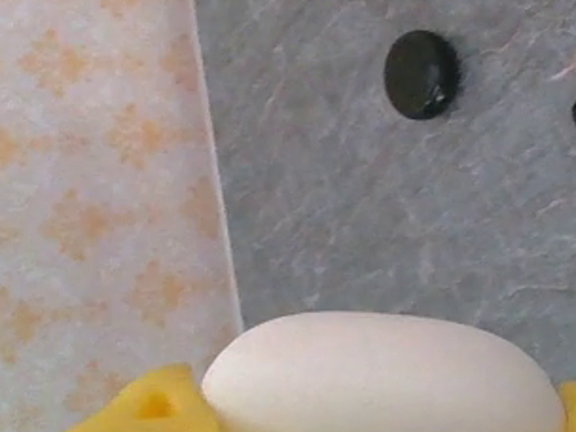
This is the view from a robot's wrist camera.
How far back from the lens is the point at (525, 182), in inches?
14.2 inches
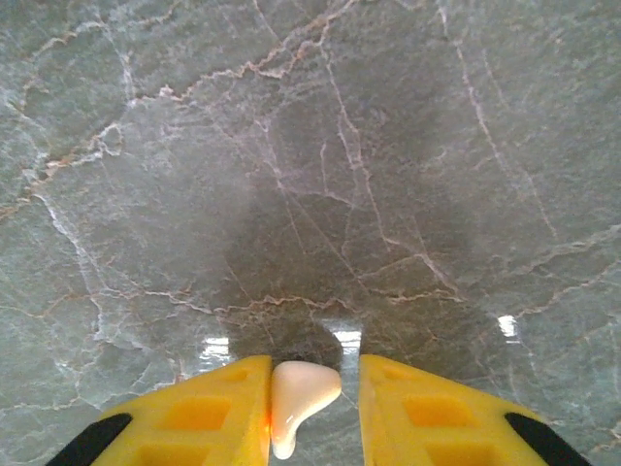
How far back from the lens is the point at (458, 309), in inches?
3.3 inches
